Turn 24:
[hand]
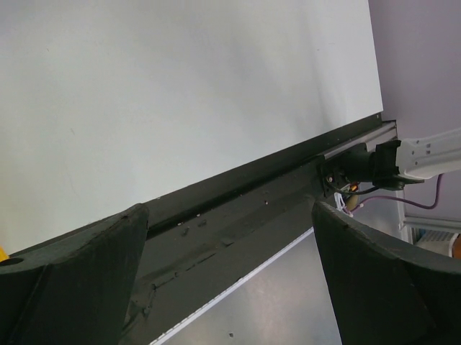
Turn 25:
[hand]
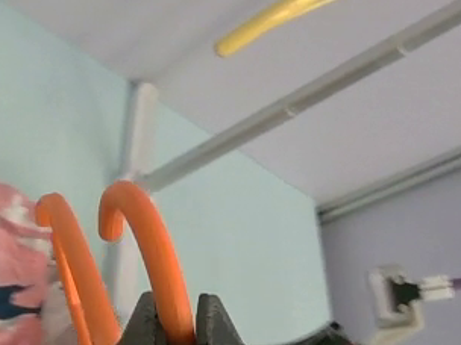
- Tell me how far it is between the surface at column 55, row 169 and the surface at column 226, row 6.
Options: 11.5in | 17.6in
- 11.5in
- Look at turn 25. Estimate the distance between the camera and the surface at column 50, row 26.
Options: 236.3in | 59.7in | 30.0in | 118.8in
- 30.0in
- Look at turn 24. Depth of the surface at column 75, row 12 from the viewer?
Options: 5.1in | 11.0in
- 11.0in
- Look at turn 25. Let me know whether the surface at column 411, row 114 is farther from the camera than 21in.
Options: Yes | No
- Yes
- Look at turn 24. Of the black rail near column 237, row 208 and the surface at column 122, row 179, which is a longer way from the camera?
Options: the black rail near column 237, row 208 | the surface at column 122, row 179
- the black rail near column 237, row 208
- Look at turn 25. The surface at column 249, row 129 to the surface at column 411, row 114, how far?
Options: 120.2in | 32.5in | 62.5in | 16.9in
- 16.9in
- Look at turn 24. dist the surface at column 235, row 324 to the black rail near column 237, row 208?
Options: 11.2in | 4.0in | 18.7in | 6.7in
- 6.7in
